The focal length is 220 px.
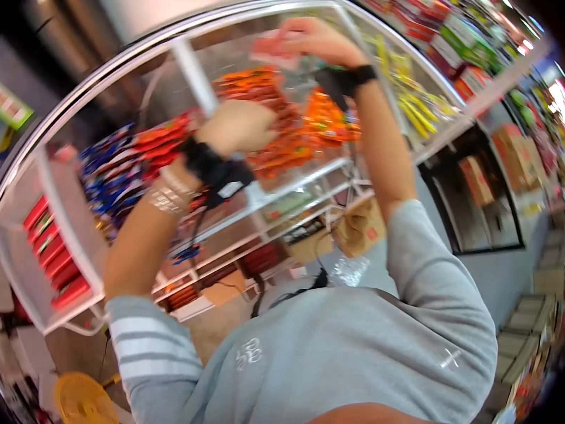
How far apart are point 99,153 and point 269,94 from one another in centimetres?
34.5

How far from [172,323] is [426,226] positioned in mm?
364

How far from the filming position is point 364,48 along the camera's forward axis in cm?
29.6

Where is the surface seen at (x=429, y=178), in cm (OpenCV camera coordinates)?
(117.9, -27.8, 143.6)

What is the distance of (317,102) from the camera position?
41.5 cm

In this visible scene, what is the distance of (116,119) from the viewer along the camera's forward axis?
0.333 m

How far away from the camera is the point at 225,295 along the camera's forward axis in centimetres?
113.3

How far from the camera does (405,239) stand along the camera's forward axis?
9.93 inches

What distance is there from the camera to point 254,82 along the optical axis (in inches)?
13.45

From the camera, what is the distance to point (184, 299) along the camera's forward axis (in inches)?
36.13

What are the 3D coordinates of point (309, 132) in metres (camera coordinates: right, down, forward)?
(0.051, -0.149, 0.385)

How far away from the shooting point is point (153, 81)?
0.994 ft

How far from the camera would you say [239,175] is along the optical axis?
0.827 ft

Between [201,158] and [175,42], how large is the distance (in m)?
0.204

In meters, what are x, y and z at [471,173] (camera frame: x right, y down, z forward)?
(1.257, -0.268, 1.013)
